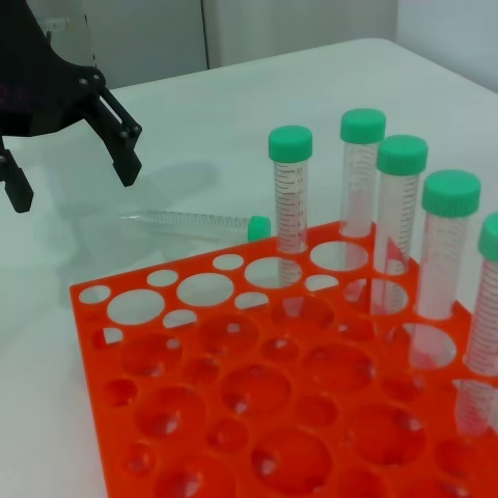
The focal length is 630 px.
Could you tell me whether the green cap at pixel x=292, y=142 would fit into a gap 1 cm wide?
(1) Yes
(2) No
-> (2) No
